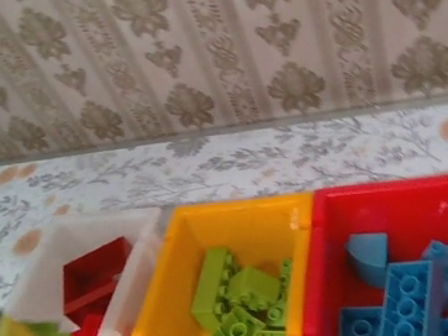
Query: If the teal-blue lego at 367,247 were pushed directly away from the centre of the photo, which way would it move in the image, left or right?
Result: Right.
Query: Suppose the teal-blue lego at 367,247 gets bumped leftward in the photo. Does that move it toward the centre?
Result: Yes.
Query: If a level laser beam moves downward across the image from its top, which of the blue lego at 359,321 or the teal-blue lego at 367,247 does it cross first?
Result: The teal-blue lego.
